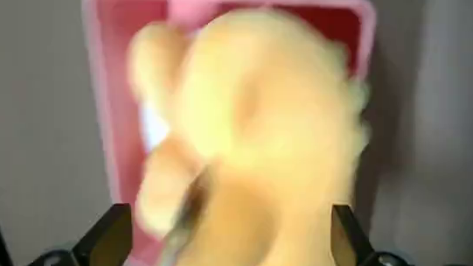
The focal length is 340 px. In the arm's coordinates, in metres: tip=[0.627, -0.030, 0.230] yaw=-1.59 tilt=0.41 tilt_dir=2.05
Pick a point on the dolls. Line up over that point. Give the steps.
Dolls: at (259, 112)
Going straight down, the gripper lands at: (271, 157)
Offset right in the picture ≈ -0.011 m
Offset up in the picture ≈ 0.023 m
Picture right, in the arm's axes = (cos(yaw), sin(yaw)) = (cos(-1.59), sin(-1.59)) = (-0.019, -1.000)
Picture up, in the arm's axes = (-sin(yaw), cos(yaw)) = (1.000, -0.019)
Move = offset right × picture right + offset up × picture up = -0.011 × (-0.019, -1.000) + 0.023 × (1.000, -0.019) = (0.023, 0.011) m
Goal = tip + move = (0.627, -0.030) + (0.023, 0.011) = (0.650, -0.019) m
Distance to move = √(0.023² + 0.011²) = 0.025 m
Lined up before the move (within 0.02 m)? 0.025 ≥ 0.02, so no
